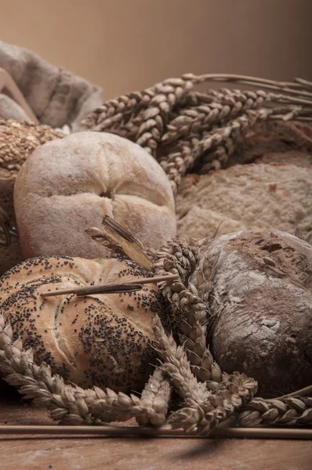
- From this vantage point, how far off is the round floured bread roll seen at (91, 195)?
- I'd say 0.530m.
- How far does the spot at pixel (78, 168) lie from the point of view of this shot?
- It's 0.527m away.
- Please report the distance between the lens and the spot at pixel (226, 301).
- Roughly 0.439m from the viewpoint.
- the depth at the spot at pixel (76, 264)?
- I'd estimate 0.451m.
